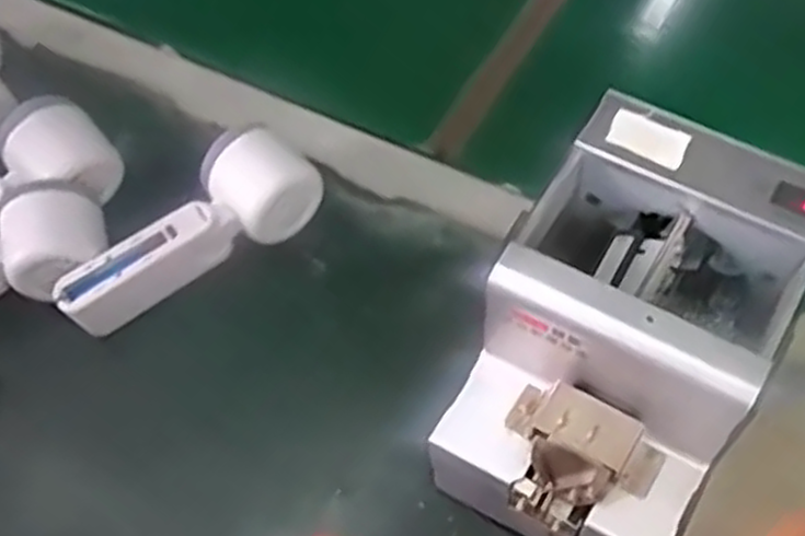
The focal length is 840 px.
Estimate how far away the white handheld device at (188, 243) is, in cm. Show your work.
Edges: (89, 334), (296, 152)
Real size ≈ 17.2 cm
Size in pixels = √((296 − 89)² + (334 − 152)²) = 276 px
Distance = focal length × real size ÷ size in pixels = 840 × 17.2 ÷ 276 = 52.3 cm
